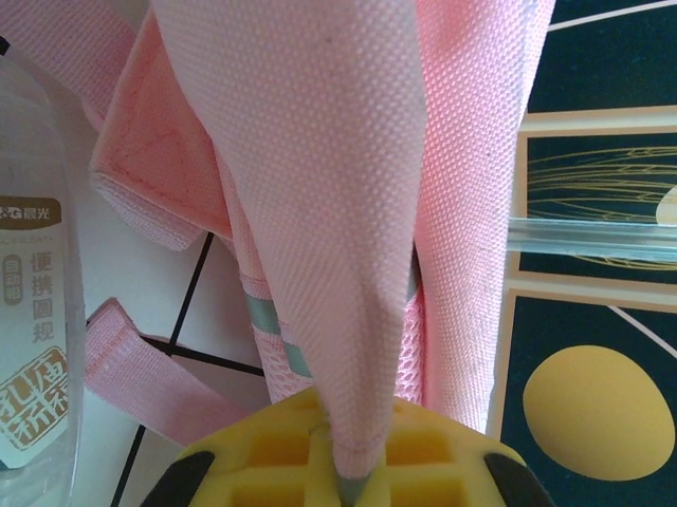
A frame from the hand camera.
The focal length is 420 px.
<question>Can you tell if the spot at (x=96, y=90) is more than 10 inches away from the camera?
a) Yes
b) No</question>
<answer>b) No</answer>
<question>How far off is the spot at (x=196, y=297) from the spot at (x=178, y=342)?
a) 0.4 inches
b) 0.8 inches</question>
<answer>b) 0.8 inches</answer>
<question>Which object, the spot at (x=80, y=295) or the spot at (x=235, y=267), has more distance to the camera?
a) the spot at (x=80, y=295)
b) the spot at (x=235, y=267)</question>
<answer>b) the spot at (x=235, y=267)</answer>
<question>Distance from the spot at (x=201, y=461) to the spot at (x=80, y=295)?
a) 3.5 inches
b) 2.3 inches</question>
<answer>a) 3.5 inches</answer>
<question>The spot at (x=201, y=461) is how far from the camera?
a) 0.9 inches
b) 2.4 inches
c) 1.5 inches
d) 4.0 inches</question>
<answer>b) 2.4 inches</answer>
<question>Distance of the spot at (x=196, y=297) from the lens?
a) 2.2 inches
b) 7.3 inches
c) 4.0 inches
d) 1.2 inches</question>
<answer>b) 7.3 inches</answer>
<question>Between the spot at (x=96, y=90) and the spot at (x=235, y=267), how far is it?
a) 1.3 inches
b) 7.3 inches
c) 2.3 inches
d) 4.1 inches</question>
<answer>d) 4.1 inches</answer>
